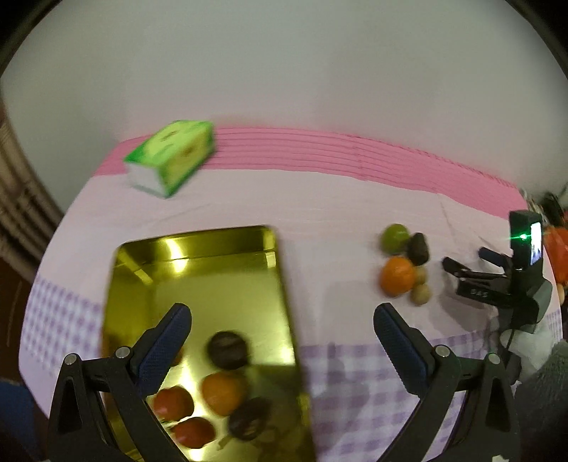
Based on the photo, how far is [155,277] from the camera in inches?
8.65

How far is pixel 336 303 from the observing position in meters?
0.215

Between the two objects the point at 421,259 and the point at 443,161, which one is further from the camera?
the point at 443,161

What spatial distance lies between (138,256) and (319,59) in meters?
0.419

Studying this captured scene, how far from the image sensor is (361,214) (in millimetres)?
285

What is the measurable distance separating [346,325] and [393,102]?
41.7 centimetres

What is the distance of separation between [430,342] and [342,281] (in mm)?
131

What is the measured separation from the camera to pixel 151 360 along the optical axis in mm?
63

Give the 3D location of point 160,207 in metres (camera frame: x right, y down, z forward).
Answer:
(-0.178, -0.050, 0.283)

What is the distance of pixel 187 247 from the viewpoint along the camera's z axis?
216mm

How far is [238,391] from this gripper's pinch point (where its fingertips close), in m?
0.095

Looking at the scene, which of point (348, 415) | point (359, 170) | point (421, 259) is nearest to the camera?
point (348, 415)

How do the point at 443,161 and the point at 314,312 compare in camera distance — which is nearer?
the point at 314,312

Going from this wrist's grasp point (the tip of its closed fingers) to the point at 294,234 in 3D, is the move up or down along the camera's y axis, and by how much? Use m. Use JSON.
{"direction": "up", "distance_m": 0.043}

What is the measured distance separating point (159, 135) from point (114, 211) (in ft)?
0.473

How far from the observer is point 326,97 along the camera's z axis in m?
0.351

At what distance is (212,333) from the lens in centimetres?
19.1

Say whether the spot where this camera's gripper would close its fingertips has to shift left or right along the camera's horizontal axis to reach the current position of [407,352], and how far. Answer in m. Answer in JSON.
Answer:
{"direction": "right", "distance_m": 0.049}

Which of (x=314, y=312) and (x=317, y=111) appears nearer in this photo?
(x=314, y=312)

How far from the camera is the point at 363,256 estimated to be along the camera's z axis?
248 millimetres

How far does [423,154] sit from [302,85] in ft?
1.009

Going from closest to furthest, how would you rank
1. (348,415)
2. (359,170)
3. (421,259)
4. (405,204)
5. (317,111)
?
1. (348,415)
2. (421,259)
3. (405,204)
4. (359,170)
5. (317,111)

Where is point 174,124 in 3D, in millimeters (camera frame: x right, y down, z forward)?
(-188, -203, 306)

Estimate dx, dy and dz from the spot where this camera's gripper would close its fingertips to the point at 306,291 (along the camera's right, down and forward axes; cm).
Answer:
(2.5, 1.7, 9.2)

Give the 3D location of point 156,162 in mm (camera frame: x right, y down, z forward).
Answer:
(-172, -107, 248)

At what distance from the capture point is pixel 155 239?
197 mm

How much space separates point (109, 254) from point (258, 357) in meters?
0.239
